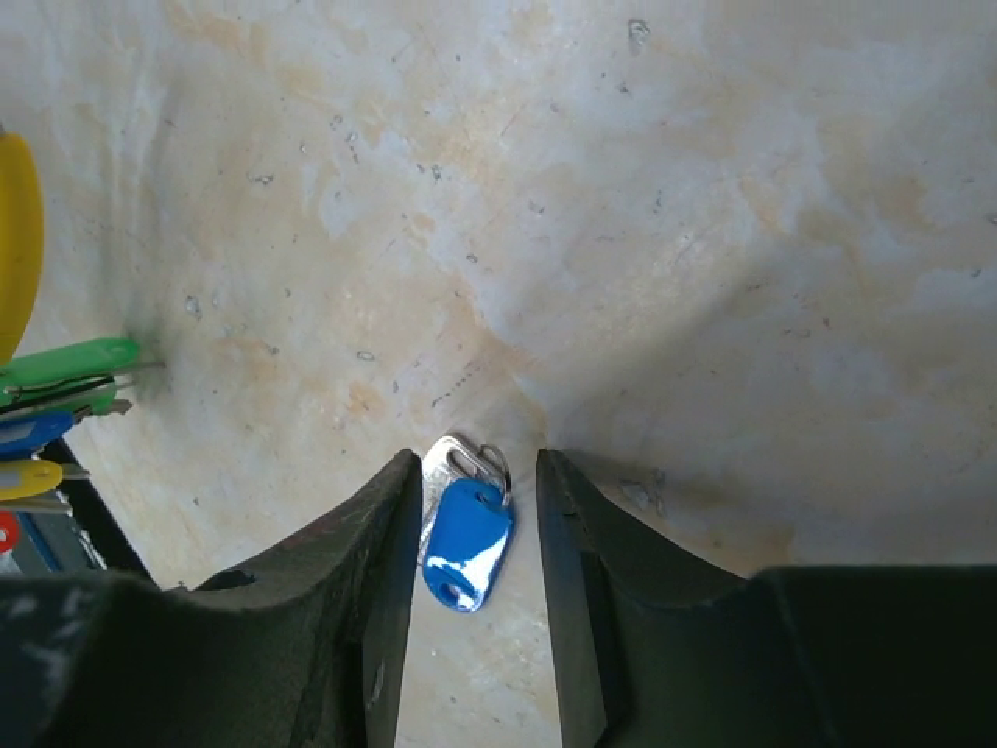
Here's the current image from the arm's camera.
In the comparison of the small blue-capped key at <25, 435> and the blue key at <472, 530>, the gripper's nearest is the blue key.
